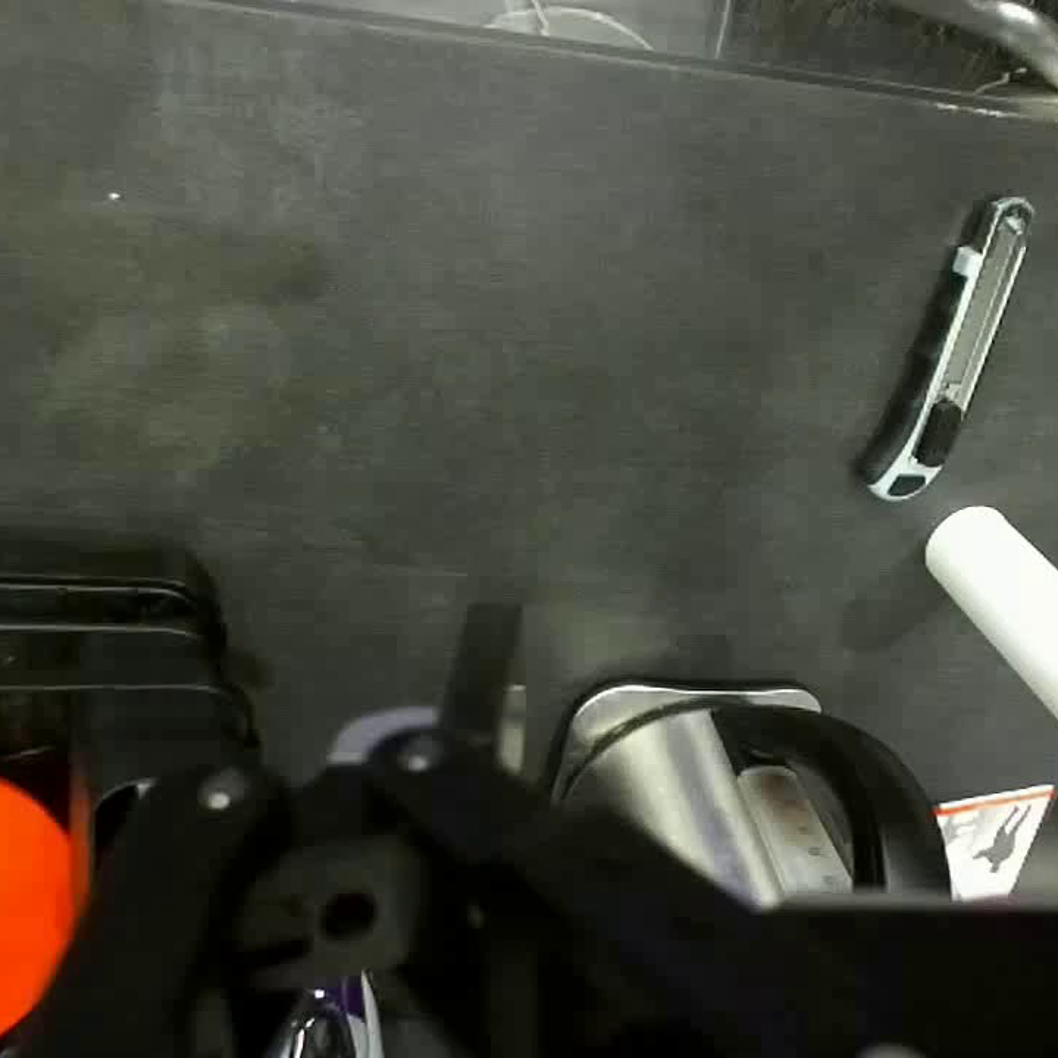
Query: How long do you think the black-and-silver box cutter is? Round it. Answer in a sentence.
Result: Lengthwise, the black-and-silver box cutter comes in at around 6 in.
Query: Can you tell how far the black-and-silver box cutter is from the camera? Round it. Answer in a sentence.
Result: Looking through the camera, the black-and-silver box cutter is about 21 in away.
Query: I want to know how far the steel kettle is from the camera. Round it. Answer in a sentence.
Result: The camera is separated from the steel kettle by 23 in.
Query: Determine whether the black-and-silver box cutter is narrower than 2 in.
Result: Yep
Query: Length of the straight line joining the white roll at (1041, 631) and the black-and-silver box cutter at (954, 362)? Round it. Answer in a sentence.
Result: The straight-line distance between the white roll and the black-and-silver box cutter is 6 in.
